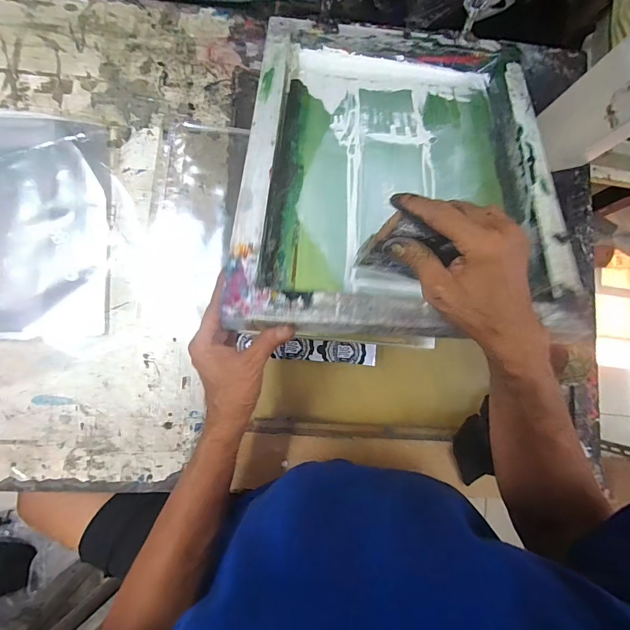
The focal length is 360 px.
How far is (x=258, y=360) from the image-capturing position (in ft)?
1.124

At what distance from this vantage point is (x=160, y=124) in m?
0.530

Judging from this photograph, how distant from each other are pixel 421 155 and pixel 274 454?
17.82 inches

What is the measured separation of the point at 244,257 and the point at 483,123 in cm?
40.7

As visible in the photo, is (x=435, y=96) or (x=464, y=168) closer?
(x=464, y=168)

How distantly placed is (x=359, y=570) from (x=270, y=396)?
1.143 feet

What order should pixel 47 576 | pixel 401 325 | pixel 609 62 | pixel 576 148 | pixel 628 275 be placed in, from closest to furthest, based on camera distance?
pixel 401 325 → pixel 609 62 → pixel 576 148 → pixel 47 576 → pixel 628 275

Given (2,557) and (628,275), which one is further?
(628,275)

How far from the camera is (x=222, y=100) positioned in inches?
21.30

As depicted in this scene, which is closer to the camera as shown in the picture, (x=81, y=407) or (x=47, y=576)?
(x=81, y=407)

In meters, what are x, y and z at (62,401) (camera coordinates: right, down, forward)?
(-0.339, 0.116, 0.488)

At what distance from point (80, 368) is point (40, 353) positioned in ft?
0.175

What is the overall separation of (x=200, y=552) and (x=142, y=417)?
22.4 centimetres

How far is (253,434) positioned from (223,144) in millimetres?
420

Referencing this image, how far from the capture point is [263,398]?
0.547m

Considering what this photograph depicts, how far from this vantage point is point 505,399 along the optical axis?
0.312 meters

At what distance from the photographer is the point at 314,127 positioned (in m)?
0.481

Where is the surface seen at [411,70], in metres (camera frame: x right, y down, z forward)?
(0.143, -0.363, 0.538)

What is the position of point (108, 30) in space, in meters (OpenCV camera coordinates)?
(-0.301, -0.415, 0.529)

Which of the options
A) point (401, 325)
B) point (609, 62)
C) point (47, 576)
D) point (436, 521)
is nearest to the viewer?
point (436, 521)

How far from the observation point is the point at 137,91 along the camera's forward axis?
1.738 feet

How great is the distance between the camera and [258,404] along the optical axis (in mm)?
545

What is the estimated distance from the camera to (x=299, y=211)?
429 millimetres
